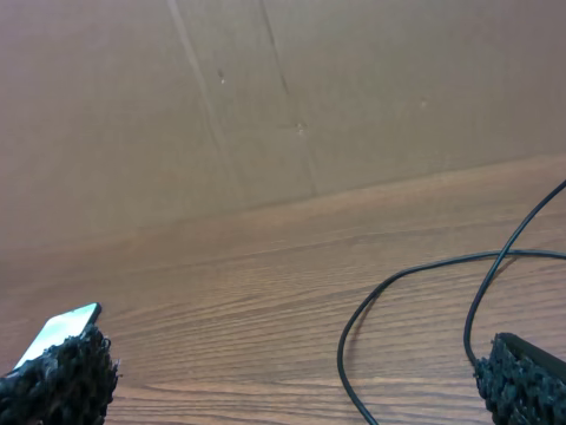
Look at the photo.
The actual distance between the point at column 109, row 393 and the point at column 158, row 367 is close to 329 mm.
Seen from the camera, the point at column 513, row 70 lies at a depth of 499 mm.
The distance from the point at column 513, row 70 to the point at column 322, row 287 is 394 mm.
The 3D distance between the point at column 80, row 210 and the point at column 283, row 233 comes to 483 mm.
